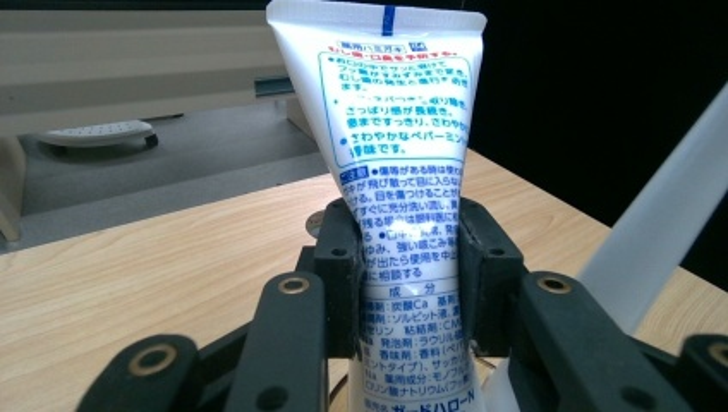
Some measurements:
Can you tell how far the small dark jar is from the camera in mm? no small dark jar visible
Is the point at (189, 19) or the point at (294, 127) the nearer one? the point at (189, 19)
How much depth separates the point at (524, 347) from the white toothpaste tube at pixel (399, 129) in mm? ~21 millimetres
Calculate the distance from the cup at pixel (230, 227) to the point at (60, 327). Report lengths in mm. no cup in this image
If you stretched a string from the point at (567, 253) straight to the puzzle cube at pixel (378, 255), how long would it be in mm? not visible
